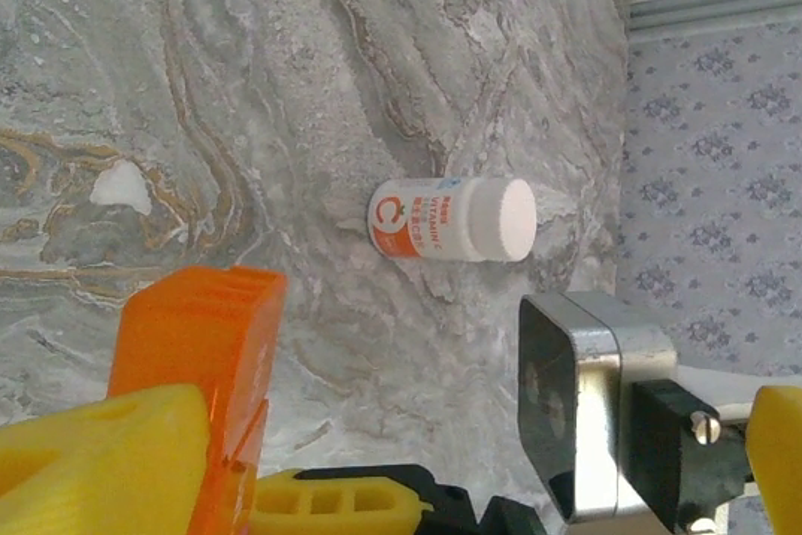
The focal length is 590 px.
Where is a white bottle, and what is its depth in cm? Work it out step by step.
Location: (451, 220)
Endpoints: (366, 219), (536, 219)
Apparent size = 536 - 366 = 170 px
Actual size ~ 9.0 cm
Depth = focal length * actual size / apparent size = 590 * 9.0 / 170 = 31.2 cm
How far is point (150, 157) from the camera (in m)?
0.215
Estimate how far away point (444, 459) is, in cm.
38.1
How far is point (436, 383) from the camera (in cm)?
37.4
